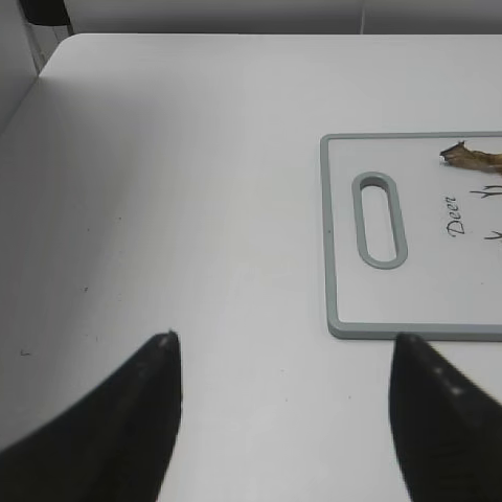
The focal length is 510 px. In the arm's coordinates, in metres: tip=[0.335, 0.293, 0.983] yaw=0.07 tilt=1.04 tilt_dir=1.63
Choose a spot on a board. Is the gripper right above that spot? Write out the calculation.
Board: pixel (439, 302)
Where the gripper would land: below the image
Offset right in the image ~ 0.126 m
Offset up in the image ~ 0.155 m
Image right, in the arm's axes = (cos(yaw), sin(yaw)) = (cos(0.07), sin(0.07)) = (0.998, 0.070)
Image up, in the arm's axes = (-sin(yaw), cos(yaw)) = (-0.070, 0.998)
Move = offset right * image right + offset up * image up = 0.126 * (0.998, 0.070) + 0.155 * (-0.070, 0.998) = (0.115, 0.164) m
Goal = tip + move = (0.335, 0.293) + (0.115, 0.164) = (0.450, 0.457) m
Distance to move = sqrt(0.115**2 + 0.164**2) = 0.200 m
Lined up (within 0.02 m)? 0.200 >= 0.02, so no
